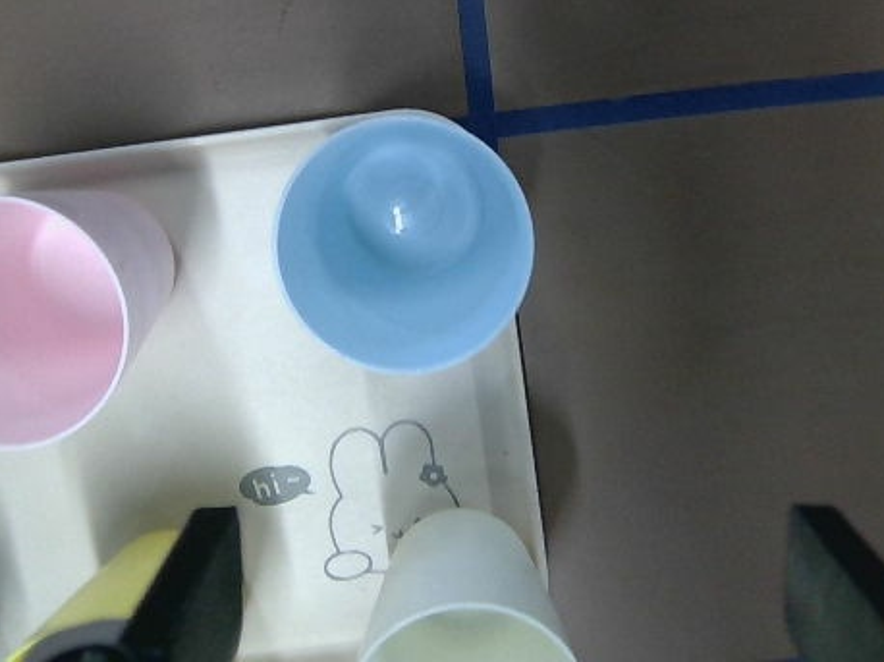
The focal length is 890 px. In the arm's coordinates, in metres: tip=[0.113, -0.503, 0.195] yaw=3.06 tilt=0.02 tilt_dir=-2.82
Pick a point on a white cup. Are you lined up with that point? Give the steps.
White cup: at (462, 595)
Going straight down, the gripper lands at: (489, 357)
Gap right in the image ≈ -0.010 m
Gap up in the image ≈ -0.079 m
Image right, in the arm's axes = (cos(yaw), sin(yaw)) = (cos(3.06), sin(3.06)) = (-0.997, 0.082)
Image up, in the arm's axes = (-sin(yaw), cos(yaw)) = (-0.082, -0.997)
Move = gap right × image right + gap up × image up = -0.010 × (-0.997, 0.082) + (-0.079) × (-0.082, -0.997) = (0.016, 0.078) m
Goal = tip + move = (0.113, -0.503) + (0.016, 0.078) = (0.129, -0.425) m
Distance to move = √(0.016² + 0.078²) = 0.080 m
Lined up (within 0.02 m)? 0.080 ≥ 0.02, so no
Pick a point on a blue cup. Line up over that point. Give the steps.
Blue cup: at (402, 222)
Going straight down, the gripper lands at: (489, 357)
Gap right in the image ≈ -0.029 m
Gap up in the image ≈ 0.032 m
Image right, in the arm's axes = (cos(yaw), sin(yaw)) = (cos(3.06), sin(3.06)) = (-0.997, 0.082)
Image up, in the arm's axes = (-sin(yaw), cos(yaw)) = (-0.082, -0.997)
Move = gap right × image right + gap up × image up = -0.029 × (-0.997, 0.082) + 0.032 × (-0.082, -0.997) = (0.026, -0.034) m
Goal = tip + move = (0.113, -0.503) + (0.026, -0.034) = (0.139, -0.537) m
Distance to move = √(0.026² + (-0.034)²) = 0.043 m
Lined up before the move (within 0.02 m)? 0.043 ≥ 0.02, so no
